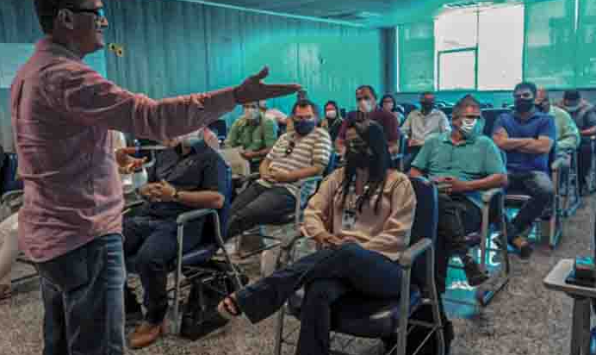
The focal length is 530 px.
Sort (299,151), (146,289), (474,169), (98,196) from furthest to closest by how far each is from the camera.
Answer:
(299,151)
(474,169)
(146,289)
(98,196)

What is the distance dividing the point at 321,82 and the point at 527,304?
8222 mm

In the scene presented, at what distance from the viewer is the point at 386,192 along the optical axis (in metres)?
2.33

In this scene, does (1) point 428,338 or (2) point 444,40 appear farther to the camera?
(2) point 444,40

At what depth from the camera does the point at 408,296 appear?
200cm

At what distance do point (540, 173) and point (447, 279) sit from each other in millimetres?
1158

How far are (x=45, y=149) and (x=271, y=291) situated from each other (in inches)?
41.4

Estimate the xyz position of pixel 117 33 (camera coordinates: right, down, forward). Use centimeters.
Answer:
(-229, -183, 670)

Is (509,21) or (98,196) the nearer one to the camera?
(98,196)

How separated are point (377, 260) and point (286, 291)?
367 millimetres

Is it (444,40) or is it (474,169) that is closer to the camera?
(474,169)

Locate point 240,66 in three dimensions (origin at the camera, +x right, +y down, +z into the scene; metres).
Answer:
(-0.94, -1.81, 8.71)

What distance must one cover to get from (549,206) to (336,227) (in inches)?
88.8

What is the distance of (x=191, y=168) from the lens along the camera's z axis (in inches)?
112

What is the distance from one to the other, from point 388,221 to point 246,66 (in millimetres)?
6995

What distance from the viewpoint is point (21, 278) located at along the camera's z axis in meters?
3.59

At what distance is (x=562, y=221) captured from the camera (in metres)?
4.74

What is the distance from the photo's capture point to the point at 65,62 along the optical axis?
1.22m

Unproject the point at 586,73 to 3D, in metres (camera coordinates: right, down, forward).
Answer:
(5.11, -1.84, 9.70)

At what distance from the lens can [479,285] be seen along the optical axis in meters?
3.15

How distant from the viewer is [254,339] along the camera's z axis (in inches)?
105

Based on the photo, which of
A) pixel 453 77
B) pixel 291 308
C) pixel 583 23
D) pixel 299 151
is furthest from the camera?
pixel 453 77

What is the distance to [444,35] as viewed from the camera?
11.8 meters
